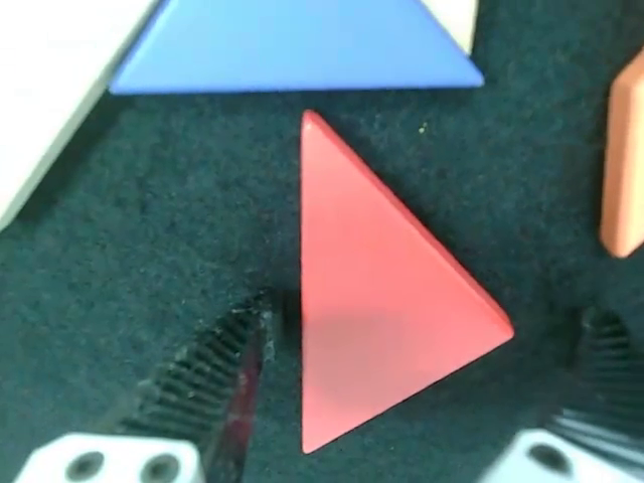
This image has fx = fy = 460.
### How far off is point x=163, y=242 from whoever took this picture?
Depth: 10.5 centimetres.

### Compare the depth of point x=137, y=43 and point x=360, y=386; which is closer to the camera?
I'd say point x=137, y=43.

### how far away is point x=575, y=279 from the camera in this shot
Point x=575, y=279 sits about 10.4 centimetres away.

### How far does the camera sit from point x=43, y=69?
Depth: 8.2 centimetres.

### Based on this photo, what's the distance between point x=360, y=386 and point x=43, y=69?
Roughly 9.8 centimetres.

### How far away does point x=399, y=355 sit from the point where this was shot?
Roughly 11.2 centimetres from the viewpoint.

